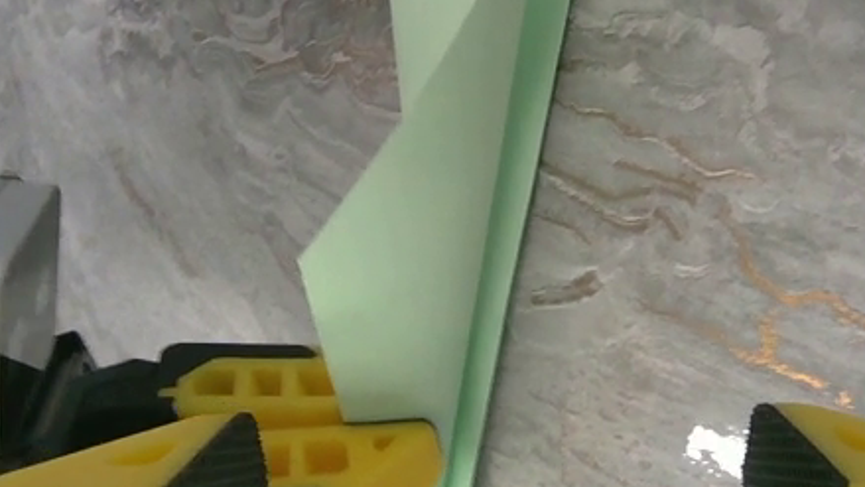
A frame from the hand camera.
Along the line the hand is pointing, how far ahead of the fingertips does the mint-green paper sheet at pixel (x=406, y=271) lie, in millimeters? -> 70
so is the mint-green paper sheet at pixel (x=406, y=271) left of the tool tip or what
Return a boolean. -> True
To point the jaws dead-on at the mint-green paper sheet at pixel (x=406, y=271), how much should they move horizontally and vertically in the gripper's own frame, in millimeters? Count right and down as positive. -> (-20, 22)
